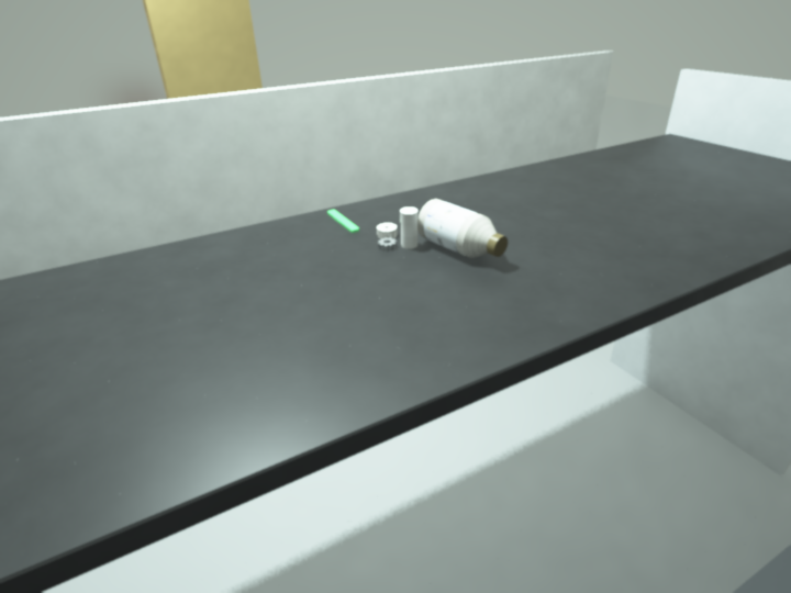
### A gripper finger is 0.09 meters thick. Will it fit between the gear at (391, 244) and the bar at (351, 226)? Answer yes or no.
no

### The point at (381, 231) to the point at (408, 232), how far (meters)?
0.06

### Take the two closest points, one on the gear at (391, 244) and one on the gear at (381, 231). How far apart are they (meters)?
0.01

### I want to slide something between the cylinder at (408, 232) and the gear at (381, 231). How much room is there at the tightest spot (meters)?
0.02

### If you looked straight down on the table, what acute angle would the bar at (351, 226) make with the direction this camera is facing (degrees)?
29

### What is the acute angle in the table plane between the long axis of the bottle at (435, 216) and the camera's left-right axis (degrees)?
49

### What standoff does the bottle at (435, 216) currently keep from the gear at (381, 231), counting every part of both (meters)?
0.04

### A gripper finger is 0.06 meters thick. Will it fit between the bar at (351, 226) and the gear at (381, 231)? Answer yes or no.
no

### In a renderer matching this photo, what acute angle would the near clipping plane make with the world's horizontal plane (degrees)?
59

